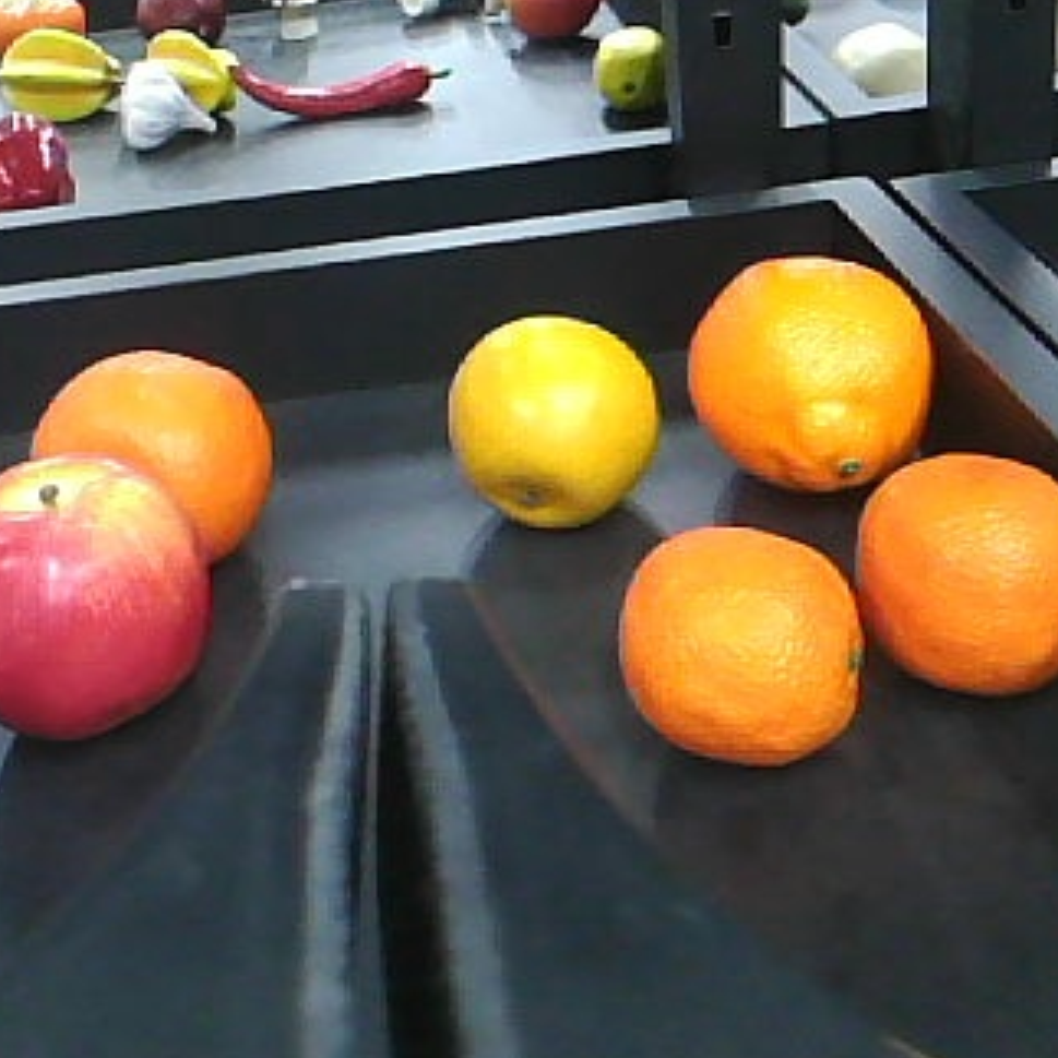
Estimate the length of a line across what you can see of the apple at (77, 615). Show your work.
Real size ≈ 9.8 cm
Opposite edges: (4, 470), (129, 719)
Size in pixels = √((129 - 4)² + (719 - 470)²) = 279 px
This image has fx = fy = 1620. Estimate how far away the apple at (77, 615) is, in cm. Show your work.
Depth = focal length × real size / size in pixels = 1620 × 9.8 / 279 = 56.9 cm
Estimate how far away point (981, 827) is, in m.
0.475
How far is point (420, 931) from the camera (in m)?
0.081
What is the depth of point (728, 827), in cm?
48.7
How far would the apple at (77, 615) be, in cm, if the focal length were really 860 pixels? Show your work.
Depth = focal length × real size / size in pixels = 860 × 9.8 / 279 = 30.2 cm
